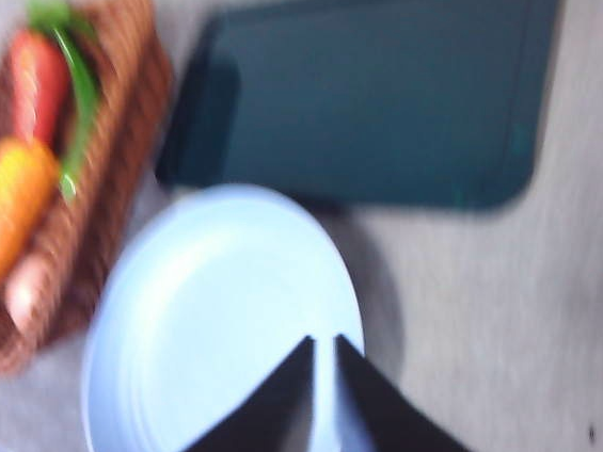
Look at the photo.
does the camera sit more than 700 mm from the spot at pixel (127, 267)
Answer yes or no.
Answer:
no
does the camera sit more than 200 mm from the spot at pixel (100, 388)
Answer yes or no.
Answer:
yes
does the camera sit more than 130 mm from the spot at pixel (287, 225)
Answer yes or no.
Answer:
yes
does the camera sit more than 130 mm from the spot at pixel (331, 163)
Answer yes or no.
Answer:
yes
does the camera sit more than 100 mm from the spot at pixel (430, 390)
Answer yes or no.
Answer:
yes
does the camera sit more than 200 mm from the spot at pixel (89, 387)
Answer yes or no.
Answer:
yes
From the spot at pixel (430, 390), how far is the spot at pixel (89, 387)? No need to be exact. Tell me briefly.
Answer:
Close to 205 mm.
Estimate depth: the spot at pixel (602, 449). No need to be exact. Tell me briefly.
Answer:
Roughly 184 mm from the viewpoint.
